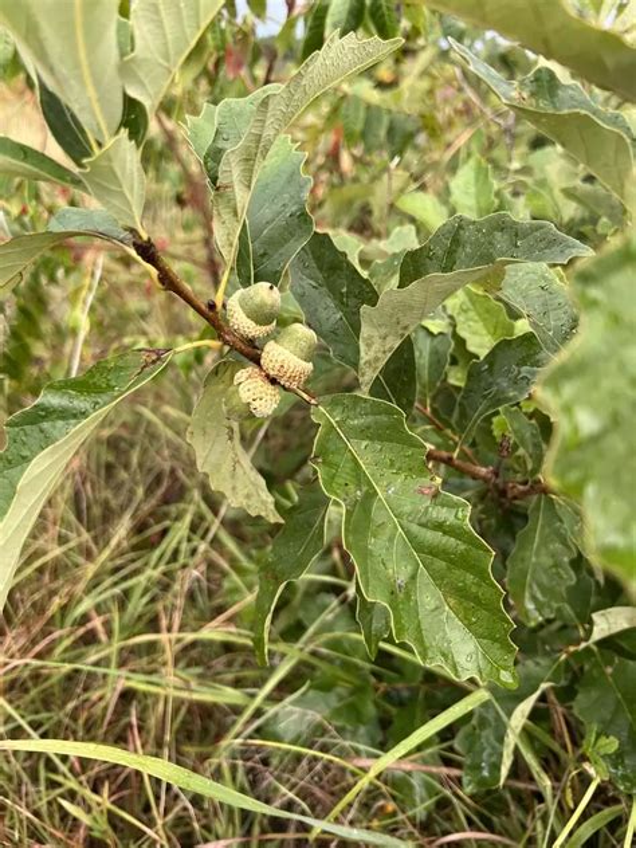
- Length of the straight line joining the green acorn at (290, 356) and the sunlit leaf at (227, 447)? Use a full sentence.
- The sunlit leaf at (227, 447) lies at a distance from the green acorn at (290, 356) of about 5.9 cm.
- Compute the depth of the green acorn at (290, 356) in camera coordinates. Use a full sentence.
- The range from the camera to the green acorn at (290, 356) is 41.3 cm.
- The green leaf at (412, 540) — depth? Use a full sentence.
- The distance between the lens and the green leaf at (412, 540) is 40.2 cm.
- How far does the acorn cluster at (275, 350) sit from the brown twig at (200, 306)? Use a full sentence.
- In the real scene, the brown twig at (200, 306) and the acorn cluster at (275, 350) are separated by 2.8 cm, point to point.
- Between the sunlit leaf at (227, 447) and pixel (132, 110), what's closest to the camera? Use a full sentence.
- The sunlit leaf at (227, 447) and pixel (132, 110) differ in depth, and the closer of them is pixel (132, 110).
